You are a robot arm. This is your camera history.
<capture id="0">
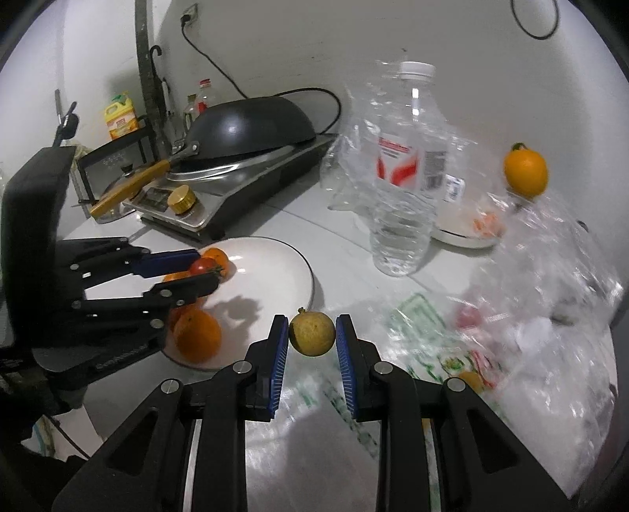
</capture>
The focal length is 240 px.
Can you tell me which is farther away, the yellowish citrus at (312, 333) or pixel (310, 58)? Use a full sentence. For the yellowish citrus at (312, 333) versus pixel (310, 58), the deeper object is pixel (310, 58).
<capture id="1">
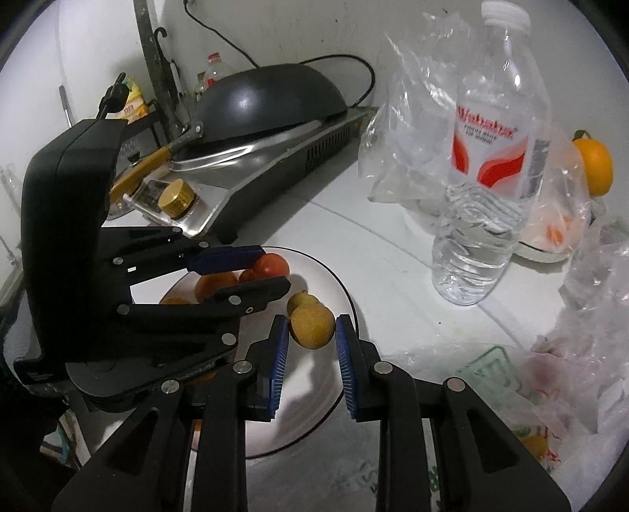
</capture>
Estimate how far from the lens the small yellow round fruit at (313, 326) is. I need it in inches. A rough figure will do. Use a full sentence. The camera is separated from the small yellow round fruit at (313, 326) by 5 inches.
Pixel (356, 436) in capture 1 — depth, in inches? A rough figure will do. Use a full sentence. Pixel (356, 436) in capture 1 has a depth from the camera of 5 inches.
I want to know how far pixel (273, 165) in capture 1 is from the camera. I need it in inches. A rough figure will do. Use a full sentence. Along the camera's viewing axis, pixel (273, 165) in capture 1 is 10 inches out.
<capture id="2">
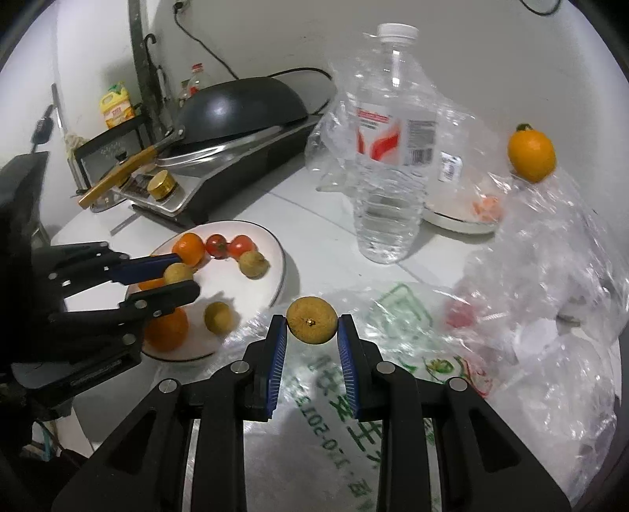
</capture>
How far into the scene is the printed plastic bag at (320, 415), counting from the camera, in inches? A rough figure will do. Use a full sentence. The camera sees the printed plastic bag at (320, 415) at a depth of 6 inches.
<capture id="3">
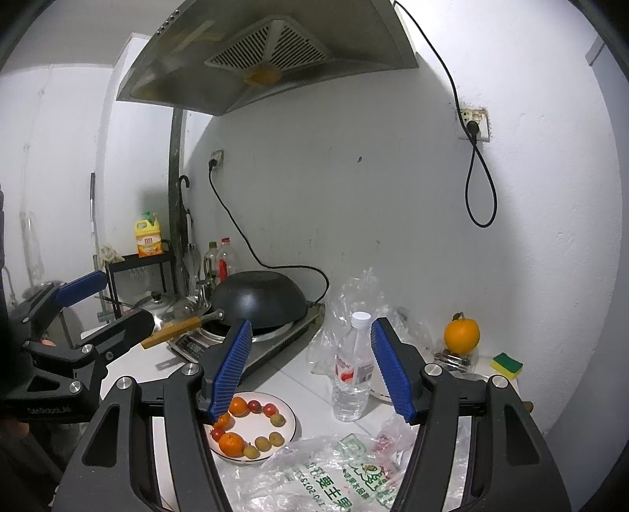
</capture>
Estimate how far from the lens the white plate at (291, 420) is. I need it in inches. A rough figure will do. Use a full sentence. The white plate at (291, 420) has a depth from the camera of 15 inches.
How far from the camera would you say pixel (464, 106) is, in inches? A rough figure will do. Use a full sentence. In camera coordinates, pixel (464, 106) has a depth of 18 inches.
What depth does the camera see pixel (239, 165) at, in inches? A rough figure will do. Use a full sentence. Pixel (239, 165) has a depth from the camera of 36 inches.
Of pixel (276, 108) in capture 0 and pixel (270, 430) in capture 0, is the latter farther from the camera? no
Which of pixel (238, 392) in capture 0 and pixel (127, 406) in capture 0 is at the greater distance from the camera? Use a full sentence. Ranking pixel (238, 392) in capture 0 and pixel (127, 406) in capture 0 by depth, the farther comes out as pixel (127, 406) in capture 0.
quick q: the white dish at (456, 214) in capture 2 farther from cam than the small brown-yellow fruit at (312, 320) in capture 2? yes
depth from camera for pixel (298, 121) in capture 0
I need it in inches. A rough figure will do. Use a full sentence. Along the camera's viewing axis, pixel (298, 121) in capture 0 is 17 inches out.
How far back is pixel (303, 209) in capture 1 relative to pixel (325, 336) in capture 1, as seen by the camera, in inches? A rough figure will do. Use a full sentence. The depth of pixel (303, 209) in capture 1 minus the depth of pixel (325, 336) in capture 1 comes out to 7 inches.
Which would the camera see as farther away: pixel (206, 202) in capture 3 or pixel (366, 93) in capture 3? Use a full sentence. Measured from the camera, the farther of pixel (206, 202) in capture 3 and pixel (366, 93) in capture 3 is pixel (206, 202) in capture 3.
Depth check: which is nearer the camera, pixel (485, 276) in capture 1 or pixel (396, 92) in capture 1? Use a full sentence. Looking at pixel (485, 276) in capture 1 and pixel (396, 92) in capture 1, the camera sits closer to pixel (485, 276) in capture 1.
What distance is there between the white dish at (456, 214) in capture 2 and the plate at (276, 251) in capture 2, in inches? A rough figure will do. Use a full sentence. The white dish at (456, 214) in capture 2 and the plate at (276, 251) in capture 2 sit about 8 inches from each other.
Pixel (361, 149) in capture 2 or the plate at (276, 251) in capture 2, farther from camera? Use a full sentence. Of pixel (361, 149) in capture 2 and the plate at (276, 251) in capture 2, the one farther from the camera is the plate at (276, 251) in capture 2.
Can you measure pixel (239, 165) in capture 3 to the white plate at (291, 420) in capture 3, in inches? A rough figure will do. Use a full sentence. A string stretched from pixel (239, 165) in capture 3 to the white plate at (291, 420) in capture 3 would measure 35 inches.
